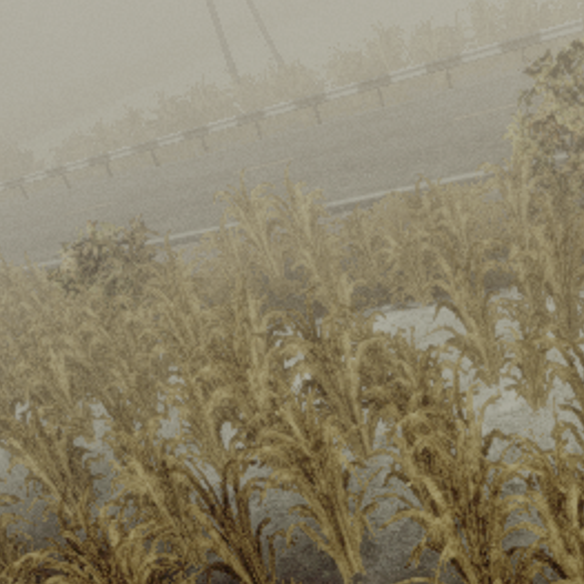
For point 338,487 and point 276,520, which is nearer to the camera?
point 338,487

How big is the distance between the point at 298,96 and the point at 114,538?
19.4 m

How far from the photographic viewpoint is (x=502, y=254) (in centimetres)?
1051

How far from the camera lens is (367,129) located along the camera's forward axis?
18.8 m

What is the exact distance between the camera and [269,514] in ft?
24.2

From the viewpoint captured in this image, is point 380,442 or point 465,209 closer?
point 380,442

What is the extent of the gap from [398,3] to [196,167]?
112ft

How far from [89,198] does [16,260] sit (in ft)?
13.9

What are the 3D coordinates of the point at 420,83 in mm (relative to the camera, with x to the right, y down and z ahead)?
(4018, -6175, 22860)

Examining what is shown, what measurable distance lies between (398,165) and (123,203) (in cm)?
875

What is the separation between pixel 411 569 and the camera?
19.7 ft

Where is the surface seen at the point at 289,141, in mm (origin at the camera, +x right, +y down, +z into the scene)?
(2, -4037, 20816)

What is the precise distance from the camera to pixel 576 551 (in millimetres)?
4317

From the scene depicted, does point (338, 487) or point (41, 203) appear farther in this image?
point (41, 203)

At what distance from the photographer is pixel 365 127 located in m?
19.1

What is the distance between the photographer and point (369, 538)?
653 centimetres

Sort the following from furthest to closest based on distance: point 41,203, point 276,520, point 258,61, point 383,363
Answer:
1. point 258,61
2. point 41,203
3. point 383,363
4. point 276,520

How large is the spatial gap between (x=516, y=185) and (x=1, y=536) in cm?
753

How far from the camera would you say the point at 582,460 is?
4624 mm

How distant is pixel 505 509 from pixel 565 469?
108 cm

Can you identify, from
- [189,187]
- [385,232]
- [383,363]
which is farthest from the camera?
[189,187]
